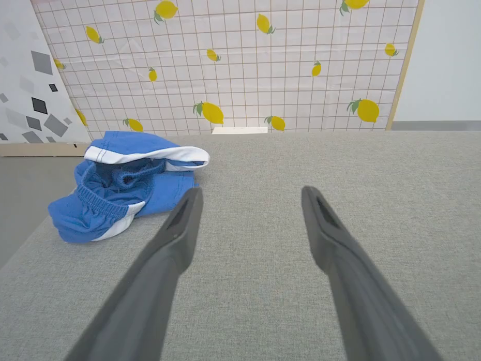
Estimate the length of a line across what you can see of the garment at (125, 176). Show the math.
True span ≈ 17.6 cm
Opposite edges: (49, 212), (191, 146)
Span in the image = √((191 - 49)² + (212 - 146)²) = 157 px
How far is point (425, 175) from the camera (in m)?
0.34
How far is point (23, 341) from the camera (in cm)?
21.1
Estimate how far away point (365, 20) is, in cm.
75.9
